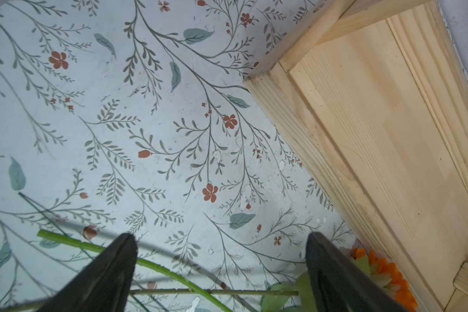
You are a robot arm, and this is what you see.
Tool tip moves 10 in along its heading. Still short of the wooden rack seen at (360, 89) afterwards? Return a boolean.
False
In the picture from the camera on the wrist, what's the up/down difference between the sunflower seen at (383, 272) and the gripper's direction line?
7.1 in down
What is the up/down distance the TCP must travel in the tool frame to align with the wooden rack seen at (360, 89)?
0.2 in up
Would the gripper have to move left or right to meet the wooden rack seen at (360, 89)?
Right
